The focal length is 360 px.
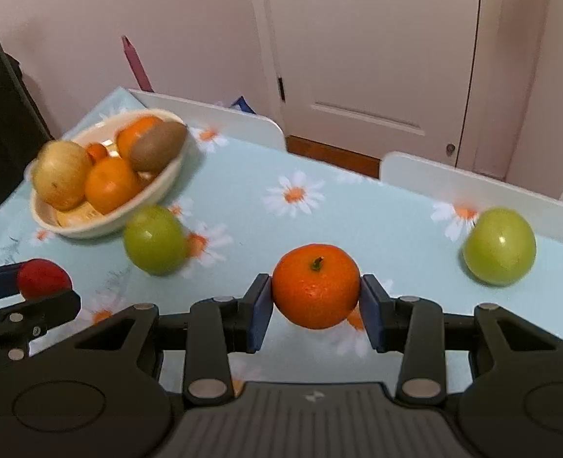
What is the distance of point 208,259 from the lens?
0.301m

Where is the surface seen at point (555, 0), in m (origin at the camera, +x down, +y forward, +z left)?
(-0.466, 0.481, -0.563)

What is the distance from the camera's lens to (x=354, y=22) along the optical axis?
1062mm

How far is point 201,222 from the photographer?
1.082ft

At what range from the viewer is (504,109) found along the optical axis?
0.970 meters

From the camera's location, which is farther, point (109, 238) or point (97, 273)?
point (109, 238)

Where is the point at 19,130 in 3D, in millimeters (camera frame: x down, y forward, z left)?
(-185, 584, 542)

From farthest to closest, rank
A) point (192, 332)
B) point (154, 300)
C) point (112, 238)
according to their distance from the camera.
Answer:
point (112, 238) → point (154, 300) → point (192, 332)

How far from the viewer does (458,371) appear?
0.192 meters

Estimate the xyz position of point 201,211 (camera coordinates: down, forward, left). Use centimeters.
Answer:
(-1.6, 33.9, 7.5)

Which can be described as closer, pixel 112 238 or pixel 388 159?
pixel 388 159

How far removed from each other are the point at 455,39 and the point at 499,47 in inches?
5.51

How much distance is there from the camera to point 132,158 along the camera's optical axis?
1.054 feet

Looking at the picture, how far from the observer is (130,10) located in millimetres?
828

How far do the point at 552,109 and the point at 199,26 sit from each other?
106.5 centimetres

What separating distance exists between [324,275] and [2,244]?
1.416 ft

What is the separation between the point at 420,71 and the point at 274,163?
0.952 meters

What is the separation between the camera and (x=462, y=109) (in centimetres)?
107.0

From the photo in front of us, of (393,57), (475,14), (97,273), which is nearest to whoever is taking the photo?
(97,273)

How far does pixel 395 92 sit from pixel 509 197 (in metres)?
1.059

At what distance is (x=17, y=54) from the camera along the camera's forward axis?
2.032 feet

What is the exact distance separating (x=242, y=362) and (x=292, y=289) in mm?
135

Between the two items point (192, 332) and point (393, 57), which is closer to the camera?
point (192, 332)
